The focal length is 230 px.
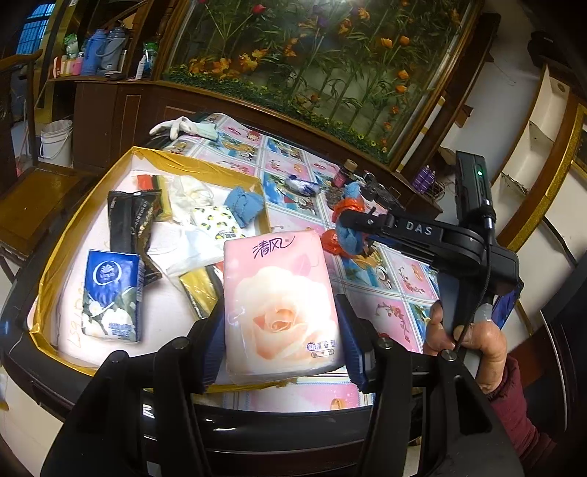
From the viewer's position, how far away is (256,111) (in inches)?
48.05

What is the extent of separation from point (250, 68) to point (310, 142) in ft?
2.07

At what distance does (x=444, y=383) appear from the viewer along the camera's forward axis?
0.05 m

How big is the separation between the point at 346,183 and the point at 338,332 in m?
0.56

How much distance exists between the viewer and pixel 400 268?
0.46 meters

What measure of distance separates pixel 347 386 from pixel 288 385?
0.07 m

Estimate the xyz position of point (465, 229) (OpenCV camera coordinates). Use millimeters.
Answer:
(129, -8, 121)

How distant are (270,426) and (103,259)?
0.659 ft

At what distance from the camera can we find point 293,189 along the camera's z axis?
1.555 feet

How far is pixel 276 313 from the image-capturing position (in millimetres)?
98

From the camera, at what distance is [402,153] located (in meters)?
1.43

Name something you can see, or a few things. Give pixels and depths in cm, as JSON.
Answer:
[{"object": "blue tissue pack", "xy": [110, 293], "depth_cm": 13.8}, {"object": "lemon-print pack", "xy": [217, 220], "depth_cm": 27.2}, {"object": "blue cloth", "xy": [244, 203], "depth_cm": 30.4}, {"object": "black packet", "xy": [132, 227], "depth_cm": 19.4}, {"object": "pink tissue pack", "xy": [279, 293], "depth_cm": 10.3}, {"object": "gold-rimmed box", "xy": [191, 159], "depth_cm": 32.7}]

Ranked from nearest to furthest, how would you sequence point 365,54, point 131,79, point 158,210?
point 158,210, point 131,79, point 365,54

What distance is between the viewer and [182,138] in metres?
0.45

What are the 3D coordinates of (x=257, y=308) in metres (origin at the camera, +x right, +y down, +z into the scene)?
(-0.011, 0.031, 0.100)

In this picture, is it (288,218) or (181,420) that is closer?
(181,420)

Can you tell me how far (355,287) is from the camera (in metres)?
0.34

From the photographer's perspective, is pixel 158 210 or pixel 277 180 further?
pixel 277 180
